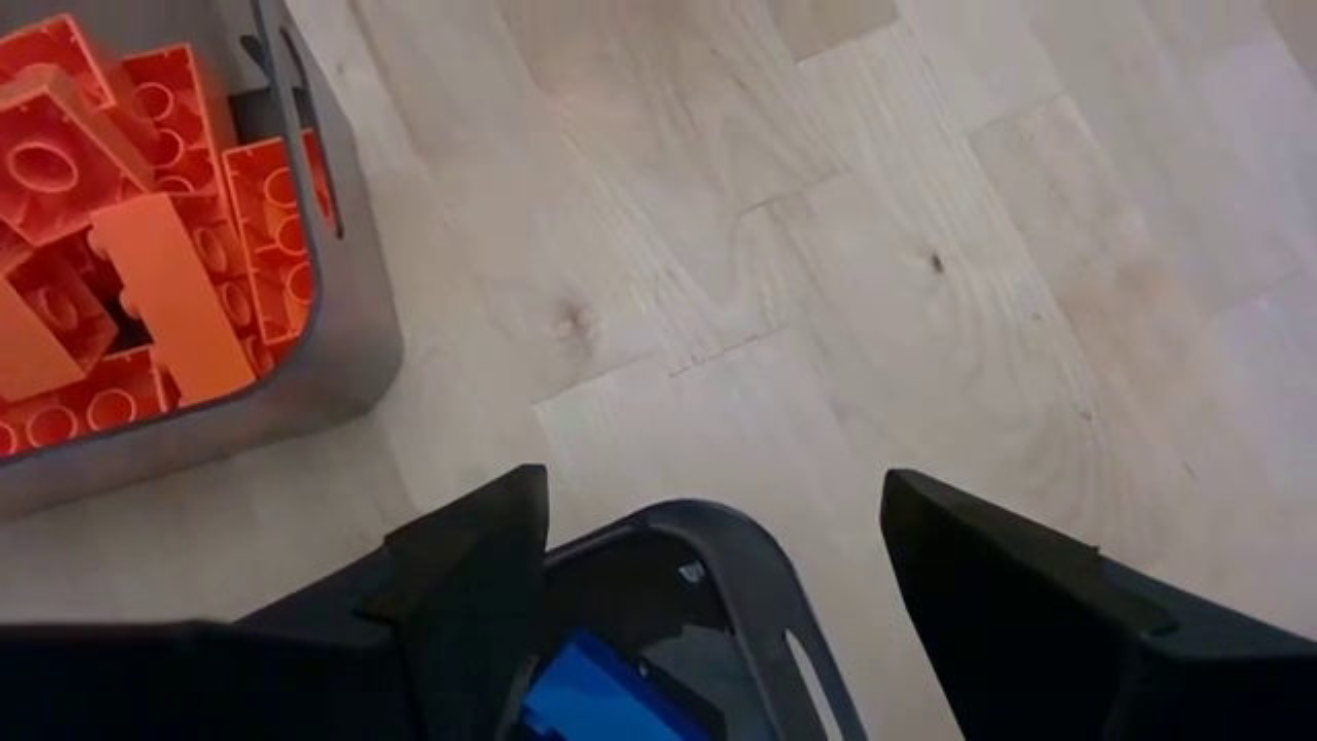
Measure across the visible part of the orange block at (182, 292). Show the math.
True size ~ 2.0 cm
Edges: (138, 316), (209, 278)
Size in the image = sqrt((209 - 138)**2 + (316 - 278)**2) = 81 px
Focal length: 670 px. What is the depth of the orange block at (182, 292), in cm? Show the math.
Depth = focal length * true size / size in the image = 670 * 2.0 / 81 = 16.5 cm
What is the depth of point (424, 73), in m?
0.24
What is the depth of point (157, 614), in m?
0.20
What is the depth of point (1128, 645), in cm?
6.0
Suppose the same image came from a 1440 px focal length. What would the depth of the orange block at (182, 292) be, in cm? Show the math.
Depth = focal length * true size / size in the image = 1440 * 2.0 / 81 = 35.6 cm
